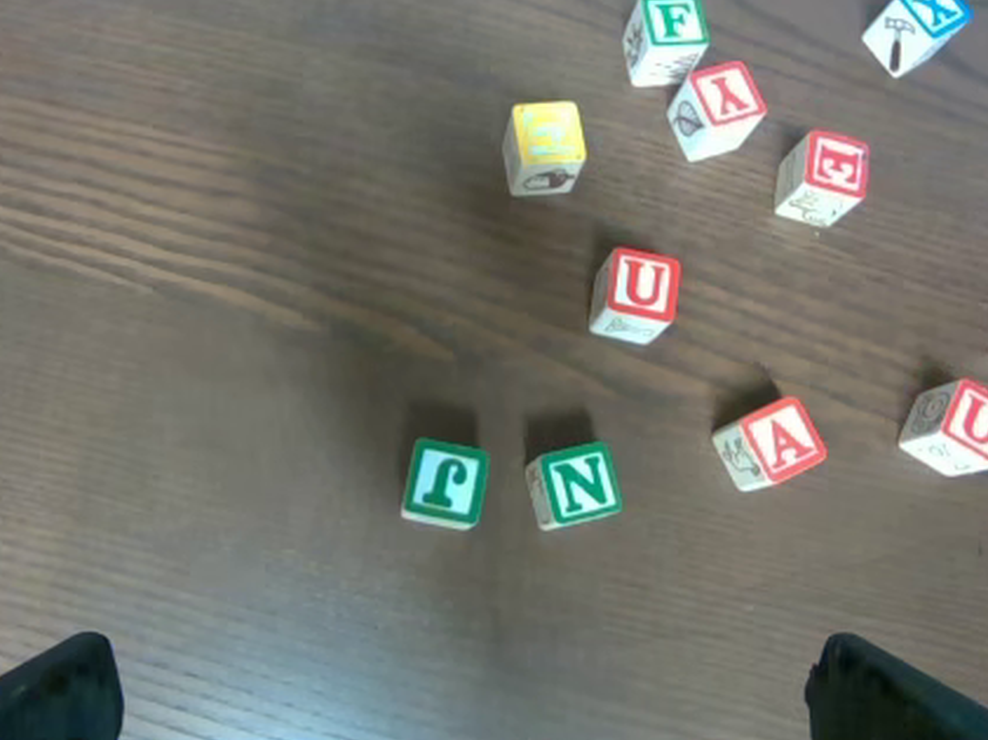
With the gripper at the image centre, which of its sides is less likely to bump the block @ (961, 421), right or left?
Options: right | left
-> left
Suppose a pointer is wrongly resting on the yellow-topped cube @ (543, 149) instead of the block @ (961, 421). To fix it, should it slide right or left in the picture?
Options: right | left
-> right
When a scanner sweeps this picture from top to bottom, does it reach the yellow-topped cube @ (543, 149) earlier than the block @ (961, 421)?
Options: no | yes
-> yes
